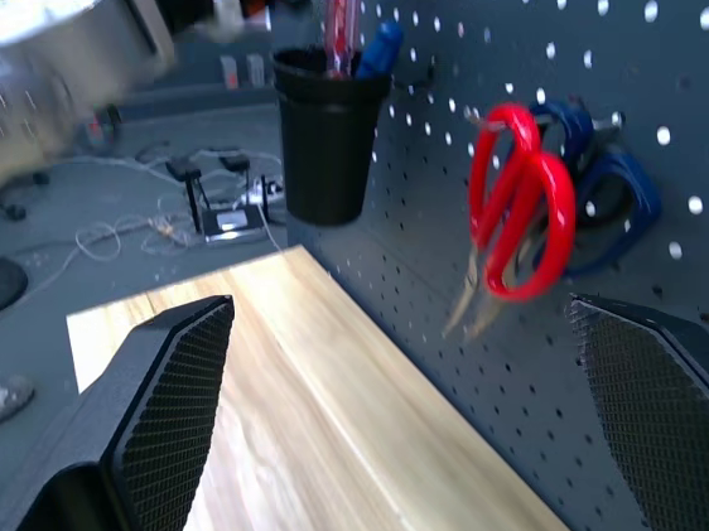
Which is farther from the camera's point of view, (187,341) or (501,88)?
(501,88)

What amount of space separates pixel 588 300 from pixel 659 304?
16.8 centimetres

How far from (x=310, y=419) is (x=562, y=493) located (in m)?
0.198

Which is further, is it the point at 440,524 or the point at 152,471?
the point at 440,524

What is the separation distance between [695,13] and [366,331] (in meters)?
0.358

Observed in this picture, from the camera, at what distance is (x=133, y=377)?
2.70 inches

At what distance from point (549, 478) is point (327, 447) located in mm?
168

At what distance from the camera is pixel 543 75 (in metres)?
0.256

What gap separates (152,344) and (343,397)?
368 mm

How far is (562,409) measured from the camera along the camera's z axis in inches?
13.29

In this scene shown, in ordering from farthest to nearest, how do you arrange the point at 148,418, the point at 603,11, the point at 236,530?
1. the point at 236,530
2. the point at 603,11
3. the point at 148,418

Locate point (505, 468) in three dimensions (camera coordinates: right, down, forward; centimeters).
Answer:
(11.2, 15.0, 36.5)

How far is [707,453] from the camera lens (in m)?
0.067

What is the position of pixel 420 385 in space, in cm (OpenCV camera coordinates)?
(5.8, 10.5, 43.3)

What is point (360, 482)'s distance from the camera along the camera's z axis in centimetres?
36.5

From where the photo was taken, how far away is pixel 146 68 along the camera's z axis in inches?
10.33

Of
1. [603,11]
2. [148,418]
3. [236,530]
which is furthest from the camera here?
[236,530]

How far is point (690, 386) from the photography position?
0.070 metres

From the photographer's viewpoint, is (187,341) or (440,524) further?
(440,524)

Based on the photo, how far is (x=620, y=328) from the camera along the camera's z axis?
88 mm

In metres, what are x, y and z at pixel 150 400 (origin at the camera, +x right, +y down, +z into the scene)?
(-0.027, 0.018, 0.066)

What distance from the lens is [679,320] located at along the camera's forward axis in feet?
0.263

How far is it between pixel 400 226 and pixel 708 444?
1.275ft
